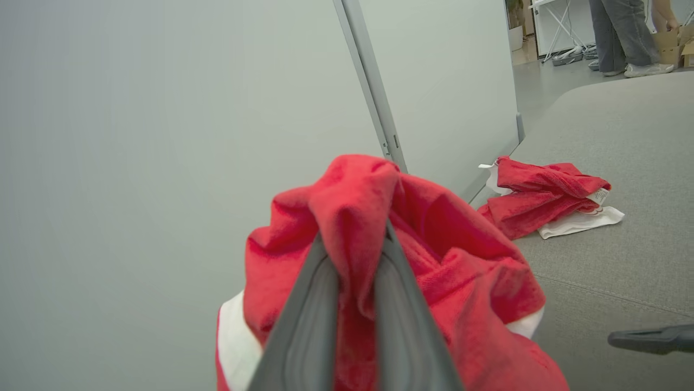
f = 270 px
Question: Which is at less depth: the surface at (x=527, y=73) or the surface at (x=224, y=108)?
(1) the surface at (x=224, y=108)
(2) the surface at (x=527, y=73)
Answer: (1) the surface at (x=224, y=108)

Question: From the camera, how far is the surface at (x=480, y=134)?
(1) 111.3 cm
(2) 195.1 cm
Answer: (1) 111.3 cm

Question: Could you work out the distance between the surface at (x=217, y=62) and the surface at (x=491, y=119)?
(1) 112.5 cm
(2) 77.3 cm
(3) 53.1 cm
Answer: (1) 112.5 cm

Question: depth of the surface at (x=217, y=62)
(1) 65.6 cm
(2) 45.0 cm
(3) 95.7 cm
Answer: (2) 45.0 cm

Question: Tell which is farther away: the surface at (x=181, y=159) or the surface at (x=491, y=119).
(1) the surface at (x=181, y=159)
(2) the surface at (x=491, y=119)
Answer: (2) the surface at (x=491, y=119)

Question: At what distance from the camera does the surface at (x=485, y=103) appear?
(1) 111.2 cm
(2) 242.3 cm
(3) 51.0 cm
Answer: (1) 111.2 cm

